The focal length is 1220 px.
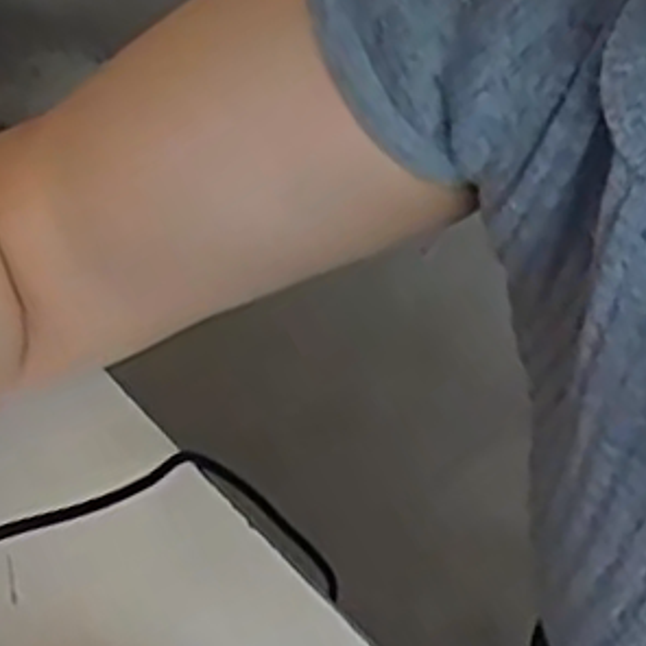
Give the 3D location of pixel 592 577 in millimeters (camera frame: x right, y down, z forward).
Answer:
(61, 58, 285)

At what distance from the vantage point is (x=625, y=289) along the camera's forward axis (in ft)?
0.795

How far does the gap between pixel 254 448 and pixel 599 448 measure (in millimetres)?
951

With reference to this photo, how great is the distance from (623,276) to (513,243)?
0.135 feet

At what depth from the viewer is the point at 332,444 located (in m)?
1.242

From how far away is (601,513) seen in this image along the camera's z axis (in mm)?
274

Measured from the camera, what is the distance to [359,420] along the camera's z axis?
125.0cm

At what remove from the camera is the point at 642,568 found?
27.0 cm

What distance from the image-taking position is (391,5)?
247 millimetres

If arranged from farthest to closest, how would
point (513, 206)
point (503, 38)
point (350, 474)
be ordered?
point (350, 474), point (513, 206), point (503, 38)

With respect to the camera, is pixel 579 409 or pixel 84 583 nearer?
pixel 579 409

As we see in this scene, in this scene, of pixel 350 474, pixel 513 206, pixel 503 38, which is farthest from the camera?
pixel 350 474

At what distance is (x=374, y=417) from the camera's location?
1255 mm

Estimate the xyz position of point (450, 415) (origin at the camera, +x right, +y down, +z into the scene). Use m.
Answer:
(0.133, 0.096, 1.290)

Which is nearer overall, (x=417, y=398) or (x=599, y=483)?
(x=599, y=483)

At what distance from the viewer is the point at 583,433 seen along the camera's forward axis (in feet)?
0.881

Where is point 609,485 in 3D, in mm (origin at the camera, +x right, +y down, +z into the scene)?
(62, 35, 268)

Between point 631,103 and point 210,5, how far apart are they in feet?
0.434

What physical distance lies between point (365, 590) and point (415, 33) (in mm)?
1061

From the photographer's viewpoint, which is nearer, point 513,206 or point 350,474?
point 513,206

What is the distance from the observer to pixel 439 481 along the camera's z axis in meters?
1.302

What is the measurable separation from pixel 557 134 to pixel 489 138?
1.8cm

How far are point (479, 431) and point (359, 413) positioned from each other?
141 millimetres
